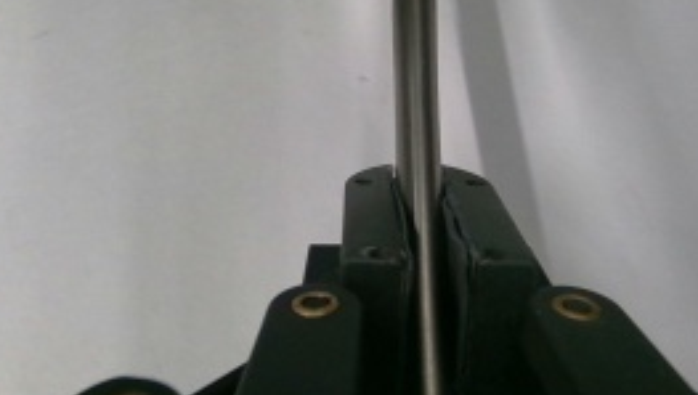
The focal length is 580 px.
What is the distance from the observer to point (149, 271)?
0.148 meters

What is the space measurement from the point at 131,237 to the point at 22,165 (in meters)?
0.044

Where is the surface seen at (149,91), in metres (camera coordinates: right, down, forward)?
(-0.056, -0.030, 0.161)

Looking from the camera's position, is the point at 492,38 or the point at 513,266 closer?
the point at 513,266

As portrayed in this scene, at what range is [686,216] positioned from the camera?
122 mm

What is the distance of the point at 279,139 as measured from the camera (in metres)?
0.148

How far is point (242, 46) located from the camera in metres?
0.157

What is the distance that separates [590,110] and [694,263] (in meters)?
0.040

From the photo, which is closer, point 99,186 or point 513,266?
point 513,266

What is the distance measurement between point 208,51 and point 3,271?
0.082 meters

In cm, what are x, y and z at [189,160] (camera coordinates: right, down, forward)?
(-4.2, -1.0, 15.3)

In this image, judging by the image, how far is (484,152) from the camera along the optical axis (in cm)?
13.5

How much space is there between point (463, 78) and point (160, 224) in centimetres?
8.5

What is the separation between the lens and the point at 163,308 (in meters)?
0.144

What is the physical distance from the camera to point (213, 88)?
0.156 meters

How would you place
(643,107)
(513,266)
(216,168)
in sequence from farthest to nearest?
(216,168)
(643,107)
(513,266)

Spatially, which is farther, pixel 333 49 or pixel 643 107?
pixel 333 49

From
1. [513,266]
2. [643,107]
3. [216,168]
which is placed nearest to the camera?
[513,266]

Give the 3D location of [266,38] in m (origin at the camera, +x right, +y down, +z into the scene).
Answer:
(-0.022, -0.044, 0.156)

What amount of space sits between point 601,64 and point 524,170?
3.2cm

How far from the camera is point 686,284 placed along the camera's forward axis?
0.119 m

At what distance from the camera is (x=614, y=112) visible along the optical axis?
5.13 inches

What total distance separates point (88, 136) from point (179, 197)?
1.40 inches
